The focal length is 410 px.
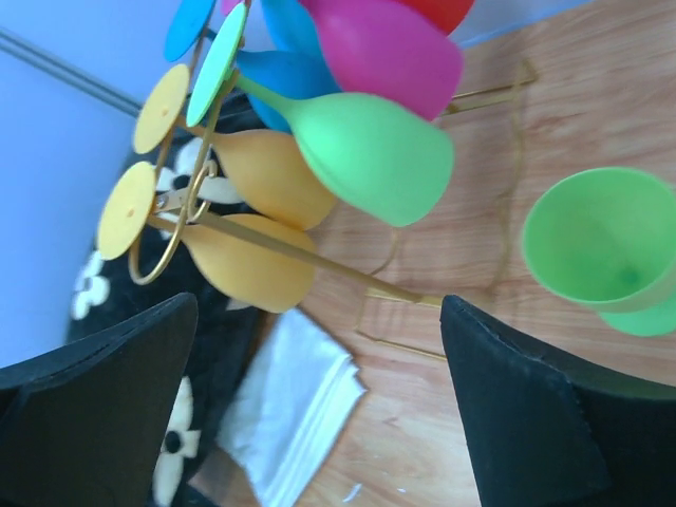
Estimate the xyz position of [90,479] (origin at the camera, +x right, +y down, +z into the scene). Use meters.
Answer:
(-0.051, 0.048, 0.085)

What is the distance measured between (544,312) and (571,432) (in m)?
0.37

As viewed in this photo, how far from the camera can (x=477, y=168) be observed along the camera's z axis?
0.50 meters

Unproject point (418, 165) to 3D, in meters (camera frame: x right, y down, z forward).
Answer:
(0.057, -0.058, 0.279)

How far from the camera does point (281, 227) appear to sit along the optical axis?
15.15 inches

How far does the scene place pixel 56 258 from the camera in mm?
788

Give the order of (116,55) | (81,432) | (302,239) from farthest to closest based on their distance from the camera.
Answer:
1. (116,55)
2. (302,239)
3. (81,432)

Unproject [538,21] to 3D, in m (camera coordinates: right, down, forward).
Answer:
(0.250, -0.282, 0.501)

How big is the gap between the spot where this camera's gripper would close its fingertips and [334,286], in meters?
0.46

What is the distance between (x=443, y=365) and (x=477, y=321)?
0.36 m

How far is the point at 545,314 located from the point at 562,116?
218 mm

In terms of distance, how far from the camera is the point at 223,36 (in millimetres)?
239

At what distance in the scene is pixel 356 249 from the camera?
0.60 metres

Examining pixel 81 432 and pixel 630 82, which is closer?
pixel 81 432

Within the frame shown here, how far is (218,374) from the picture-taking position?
1.966 ft

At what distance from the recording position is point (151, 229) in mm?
570

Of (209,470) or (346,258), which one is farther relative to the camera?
(209,470)

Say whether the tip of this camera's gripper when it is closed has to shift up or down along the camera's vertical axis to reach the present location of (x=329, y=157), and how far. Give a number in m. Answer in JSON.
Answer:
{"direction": "up", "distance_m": 0.080}

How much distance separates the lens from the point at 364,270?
0.57 m

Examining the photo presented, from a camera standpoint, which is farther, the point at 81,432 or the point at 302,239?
the point at 302,239

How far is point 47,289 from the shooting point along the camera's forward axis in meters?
0.78

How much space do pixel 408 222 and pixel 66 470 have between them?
0.26 meters

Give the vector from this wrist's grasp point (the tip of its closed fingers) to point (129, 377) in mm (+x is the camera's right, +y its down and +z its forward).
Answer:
(-44, 12, -48)

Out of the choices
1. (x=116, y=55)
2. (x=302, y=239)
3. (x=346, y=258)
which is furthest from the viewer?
(x=116, y=55)

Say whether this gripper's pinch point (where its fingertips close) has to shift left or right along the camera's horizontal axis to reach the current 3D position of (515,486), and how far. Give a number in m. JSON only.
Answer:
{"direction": "right", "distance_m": 0.046}

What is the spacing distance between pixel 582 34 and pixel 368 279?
0.37 m

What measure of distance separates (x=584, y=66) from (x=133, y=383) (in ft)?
1.73
